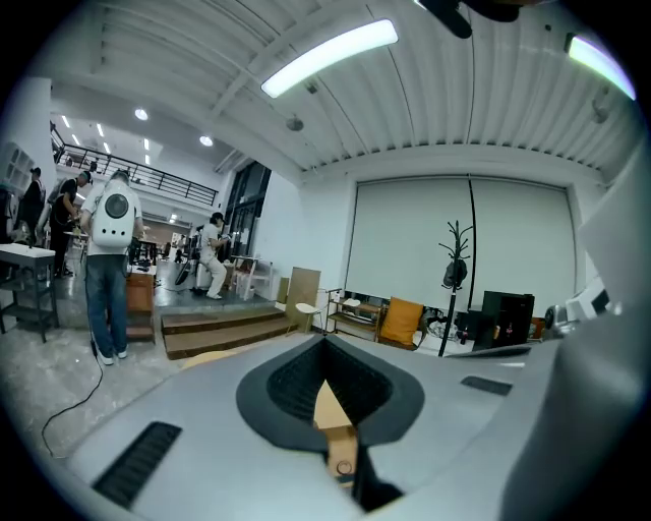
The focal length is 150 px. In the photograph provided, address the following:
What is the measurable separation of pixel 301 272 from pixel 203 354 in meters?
1.989

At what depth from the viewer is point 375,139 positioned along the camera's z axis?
1.777 meters

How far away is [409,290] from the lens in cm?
188.2

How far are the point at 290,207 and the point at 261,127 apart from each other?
156.1 cm

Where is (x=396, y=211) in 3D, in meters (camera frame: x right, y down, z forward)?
(1.056, -0.739, 2.096)

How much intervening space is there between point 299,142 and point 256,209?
8.791 feet

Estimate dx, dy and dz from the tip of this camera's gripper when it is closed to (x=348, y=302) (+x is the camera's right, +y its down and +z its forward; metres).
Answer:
(0.284, 0.460, 1.735)

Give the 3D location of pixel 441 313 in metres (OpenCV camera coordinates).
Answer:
(1.582, 0.714, 1.725)

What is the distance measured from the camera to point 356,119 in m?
1.477

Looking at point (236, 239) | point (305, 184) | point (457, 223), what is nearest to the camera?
point (457, 223)

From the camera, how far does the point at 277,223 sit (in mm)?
3189

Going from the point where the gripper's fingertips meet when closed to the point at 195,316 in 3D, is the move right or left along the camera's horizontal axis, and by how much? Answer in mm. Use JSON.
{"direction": "left", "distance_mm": 1602}

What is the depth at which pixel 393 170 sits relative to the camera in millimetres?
2010

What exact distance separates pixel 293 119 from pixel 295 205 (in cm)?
176.4

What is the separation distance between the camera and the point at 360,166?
213.8 centimetres

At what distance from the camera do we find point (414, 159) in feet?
5.561

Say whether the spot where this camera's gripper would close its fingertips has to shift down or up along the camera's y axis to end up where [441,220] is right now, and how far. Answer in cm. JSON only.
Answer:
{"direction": "up", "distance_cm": 60.0}

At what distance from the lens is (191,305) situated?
5.375ft

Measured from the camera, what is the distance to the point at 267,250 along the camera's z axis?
3257 millimetres

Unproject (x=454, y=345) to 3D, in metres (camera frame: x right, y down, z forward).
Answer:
(1.516, 0.990, 1.352)

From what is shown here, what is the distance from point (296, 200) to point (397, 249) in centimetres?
210.3

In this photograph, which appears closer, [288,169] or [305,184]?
[288,169]

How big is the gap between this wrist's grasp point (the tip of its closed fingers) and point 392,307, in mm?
1830

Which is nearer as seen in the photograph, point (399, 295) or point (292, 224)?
point (399, 295)

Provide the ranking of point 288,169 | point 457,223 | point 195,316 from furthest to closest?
point 288,169, point 195,316, point 457,223

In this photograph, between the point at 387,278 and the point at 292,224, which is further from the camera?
the point at 292,224

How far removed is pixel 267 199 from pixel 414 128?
3.316 metres
